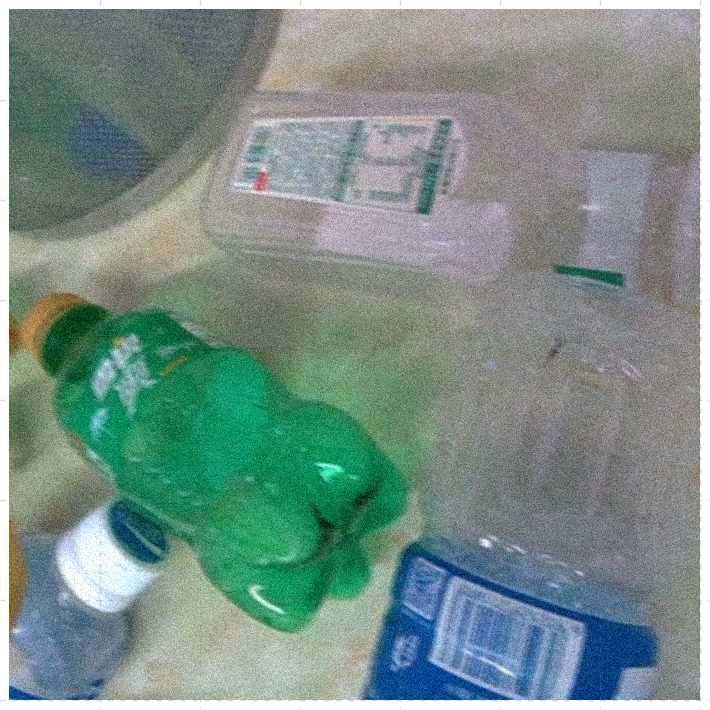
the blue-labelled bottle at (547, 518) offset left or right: 40 mm right
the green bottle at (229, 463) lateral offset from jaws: 38 mm left
